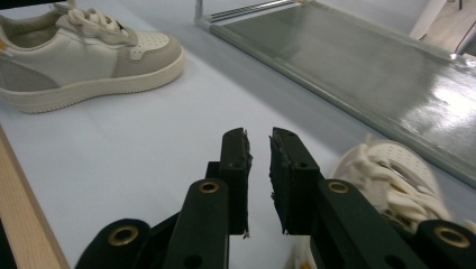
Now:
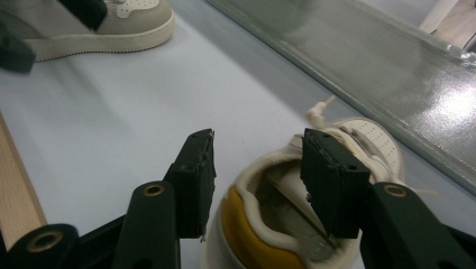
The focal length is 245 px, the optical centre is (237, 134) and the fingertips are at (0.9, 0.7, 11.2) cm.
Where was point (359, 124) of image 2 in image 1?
[386, 149]
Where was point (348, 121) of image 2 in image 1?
[374, 146]
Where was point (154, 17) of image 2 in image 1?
[165, 55]
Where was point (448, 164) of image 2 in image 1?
out of view
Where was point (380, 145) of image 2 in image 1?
[413, 168]
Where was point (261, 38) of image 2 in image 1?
[270, 65]
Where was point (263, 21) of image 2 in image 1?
[269, 48]
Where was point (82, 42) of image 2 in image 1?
[97, 86]
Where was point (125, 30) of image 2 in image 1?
[138, 71]
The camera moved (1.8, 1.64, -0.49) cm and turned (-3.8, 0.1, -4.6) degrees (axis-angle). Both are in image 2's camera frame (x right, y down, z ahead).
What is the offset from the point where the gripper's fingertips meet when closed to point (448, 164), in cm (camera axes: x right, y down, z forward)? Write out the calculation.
Match in image 1: out of view, so can't triangulate
Depth by eye ≈ 20.7 cm
Right of the camera ≈ 18.0 cm
Down from the camera ≈ 2.6 cm
Offset = (right, down, depth) - fingertips = (18.0, 2.6, 20.7) - (0.9, 0.7, 11.2) = (17.1, 1.9, 9.5) cm
Between the fingers? no
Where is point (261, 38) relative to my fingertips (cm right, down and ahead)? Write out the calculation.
Match in image 1: (270, 65)
Lens distortion: small, but the parallax is too slight for a reliable depth
Depth by eye ≈ 30.0 cm
Right of the camera = (x - centre x) · depth / focal length = (261 - 237) · 30.0 / 245 = 2.9 cm
Down from the camera = (y - centre y) · depth / focal length = (38 - 134) · 30.0 / 245 = -11.8 cm
Offset = (right, down, depth) - fingertips = (2.9, -11.8, 30.0) - (0.9, 0.7, 11.2) = (2.0, -12.5, 18.8) cm
Between the fingers? no
